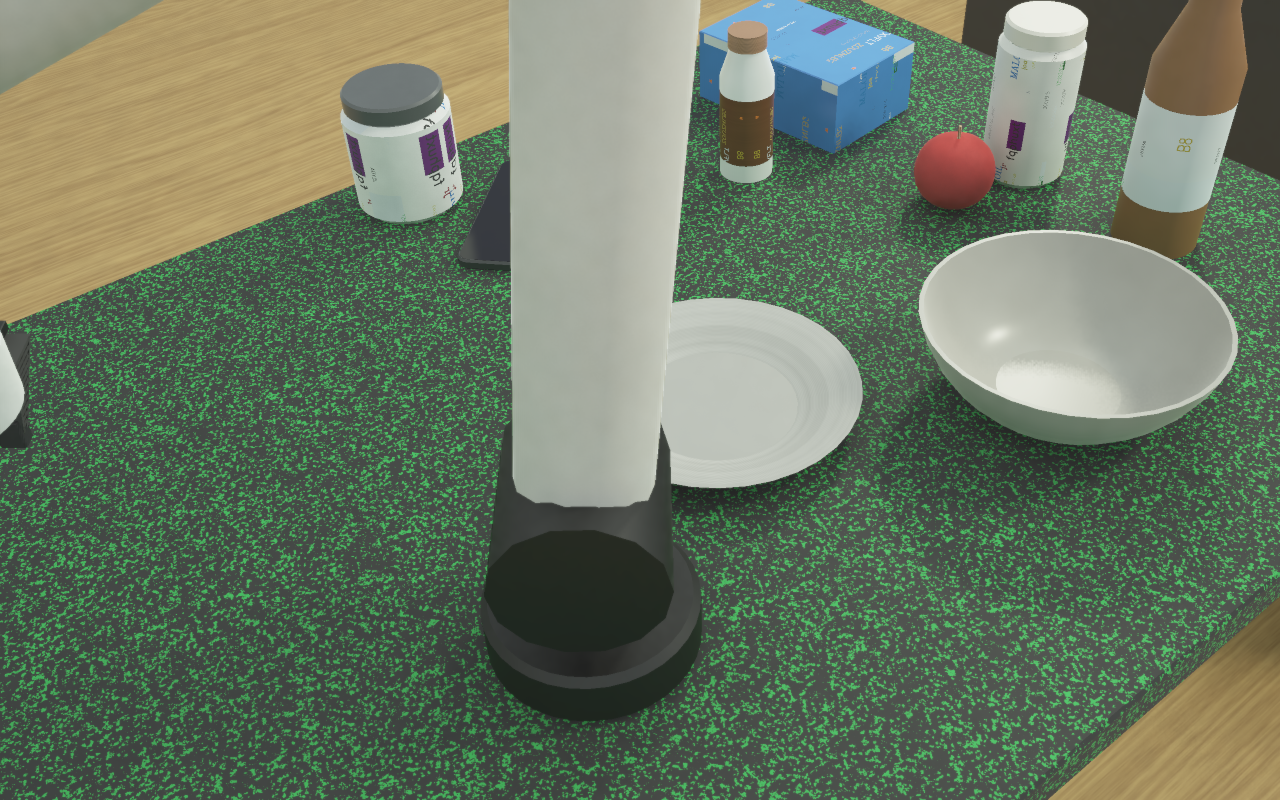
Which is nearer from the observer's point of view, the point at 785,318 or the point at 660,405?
the point at 660,405

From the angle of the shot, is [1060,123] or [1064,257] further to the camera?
[1060,123]

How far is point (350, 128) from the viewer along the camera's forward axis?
94.7 centimetres

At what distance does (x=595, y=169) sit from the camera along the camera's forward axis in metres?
0.456

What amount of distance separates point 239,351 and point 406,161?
7.50 inches

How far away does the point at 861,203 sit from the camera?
0.987m

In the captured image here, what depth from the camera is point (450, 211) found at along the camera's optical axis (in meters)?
1.005

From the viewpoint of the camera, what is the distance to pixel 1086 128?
1.056 metres

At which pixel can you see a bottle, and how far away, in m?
(746, 105), 0.971 m

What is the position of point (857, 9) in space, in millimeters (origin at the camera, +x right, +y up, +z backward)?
(213, 382, -1245)

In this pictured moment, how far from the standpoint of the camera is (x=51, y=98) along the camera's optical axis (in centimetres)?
251.2

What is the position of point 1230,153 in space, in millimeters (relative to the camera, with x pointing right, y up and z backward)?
(584, 244, -1259)

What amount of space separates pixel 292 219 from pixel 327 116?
4.880ft

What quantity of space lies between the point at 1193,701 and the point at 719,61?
84.4 centimetres

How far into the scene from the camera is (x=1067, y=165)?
3.328ft

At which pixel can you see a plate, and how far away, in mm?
(752, 392), 820 mm

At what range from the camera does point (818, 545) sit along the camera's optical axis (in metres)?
0.724

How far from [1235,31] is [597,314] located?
0.545m
